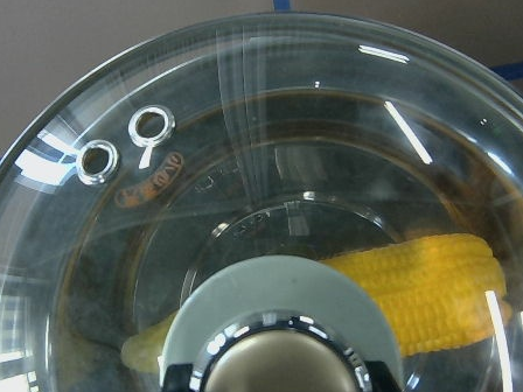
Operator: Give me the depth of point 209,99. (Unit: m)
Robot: Depth: 0.217 m.
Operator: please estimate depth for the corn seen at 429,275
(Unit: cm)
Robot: Roughly 22.4 cm from the viewpoint.
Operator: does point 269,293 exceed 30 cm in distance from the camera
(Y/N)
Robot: N
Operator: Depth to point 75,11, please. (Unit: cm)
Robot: Approximately 35.2 cm.
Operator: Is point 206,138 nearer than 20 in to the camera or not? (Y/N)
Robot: Y
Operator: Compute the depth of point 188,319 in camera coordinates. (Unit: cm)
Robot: Point 188,319 sits about 16.3 cm away.
